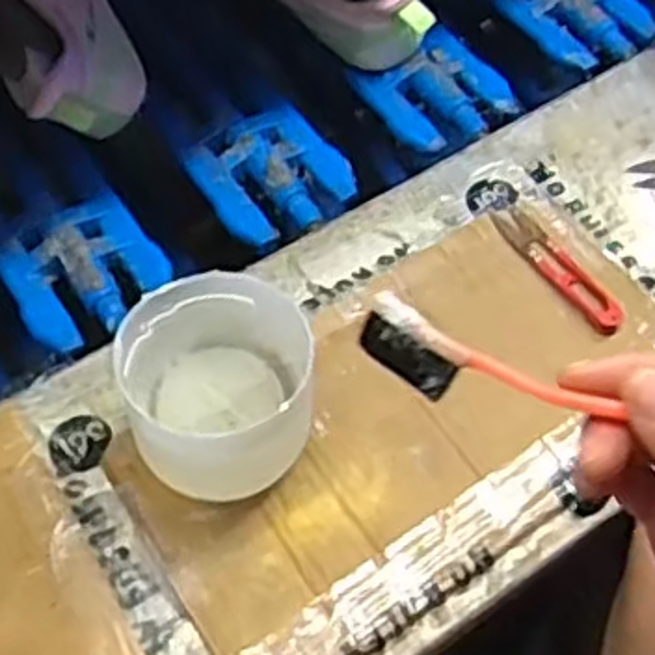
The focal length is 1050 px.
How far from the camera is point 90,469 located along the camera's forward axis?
0.560 metres

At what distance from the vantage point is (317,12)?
710mm

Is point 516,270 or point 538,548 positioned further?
point 516,270

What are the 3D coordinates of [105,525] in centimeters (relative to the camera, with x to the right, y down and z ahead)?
(-11.4, 10.1, 54.5)

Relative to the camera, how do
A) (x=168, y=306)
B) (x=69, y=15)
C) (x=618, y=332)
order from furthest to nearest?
(x=69, y=15) → (x=618, y=332) → (x=168, y=306)

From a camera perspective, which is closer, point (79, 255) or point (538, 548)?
point (538, 548)

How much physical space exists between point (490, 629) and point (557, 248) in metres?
0.611

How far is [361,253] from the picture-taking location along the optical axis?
632 mm

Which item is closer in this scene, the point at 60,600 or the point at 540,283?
the point at 60,600

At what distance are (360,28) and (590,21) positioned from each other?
19.1 centimetres

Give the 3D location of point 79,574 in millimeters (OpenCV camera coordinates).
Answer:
(-124, 123, 533)

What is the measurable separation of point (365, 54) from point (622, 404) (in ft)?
1.413

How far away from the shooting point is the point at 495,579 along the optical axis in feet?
1.775

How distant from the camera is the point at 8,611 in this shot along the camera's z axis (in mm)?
520

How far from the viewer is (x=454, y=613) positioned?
534mm

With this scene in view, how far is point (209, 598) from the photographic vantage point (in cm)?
52.6

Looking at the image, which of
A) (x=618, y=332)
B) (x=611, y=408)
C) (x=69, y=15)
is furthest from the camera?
(x=69, y=15)

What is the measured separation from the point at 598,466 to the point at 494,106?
0.430 m

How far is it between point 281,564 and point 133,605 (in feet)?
0.248

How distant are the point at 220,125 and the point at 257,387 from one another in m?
0.238

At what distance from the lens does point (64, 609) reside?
1.717 feet

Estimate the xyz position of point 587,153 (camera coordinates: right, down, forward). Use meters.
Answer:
(0.168, -0.112, 0.670)

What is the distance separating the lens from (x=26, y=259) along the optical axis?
663mm
